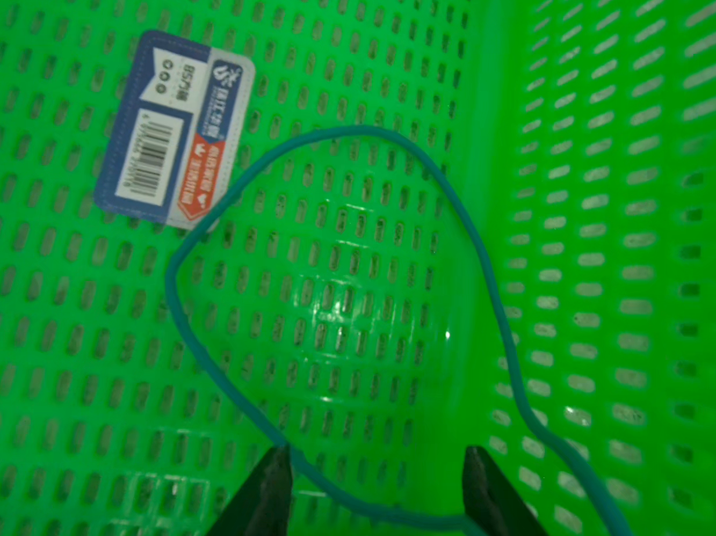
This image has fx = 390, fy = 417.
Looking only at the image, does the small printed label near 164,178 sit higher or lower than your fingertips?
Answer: Higher
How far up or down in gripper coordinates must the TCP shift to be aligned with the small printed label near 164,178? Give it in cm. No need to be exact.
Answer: Up: 4 centimeters
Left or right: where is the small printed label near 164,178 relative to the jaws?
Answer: Left
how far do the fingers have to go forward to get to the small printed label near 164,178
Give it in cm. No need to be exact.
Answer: 7 centimeters
